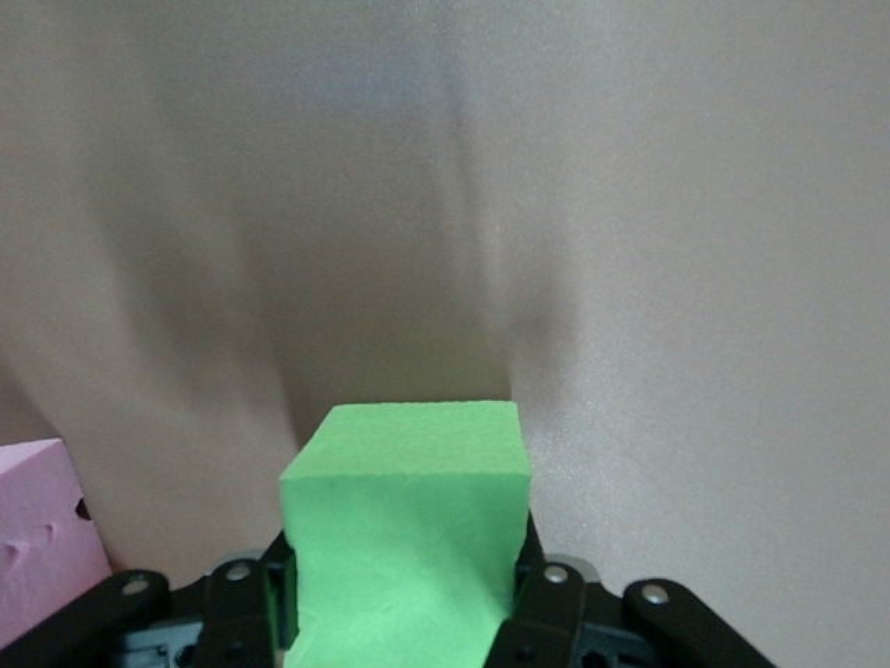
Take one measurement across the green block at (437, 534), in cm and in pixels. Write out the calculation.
Physical size ≈ 5.3 cm
Endpoints: (287, 534), (523, 534)
Apparent size = 523 - 287 = 236 px
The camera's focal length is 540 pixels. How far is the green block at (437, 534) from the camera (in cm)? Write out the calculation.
Distance = focal length * physical size / apparent size = 540 * 5.3 / 236 = 12.1 cm
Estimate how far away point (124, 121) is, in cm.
16.0
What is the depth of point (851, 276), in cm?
16.7
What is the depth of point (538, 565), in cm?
11.9
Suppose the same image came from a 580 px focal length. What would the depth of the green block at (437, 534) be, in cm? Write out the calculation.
Distance = focal length * physical size / apparent size = 580 * 5.3 / 236 = 13.0 cm
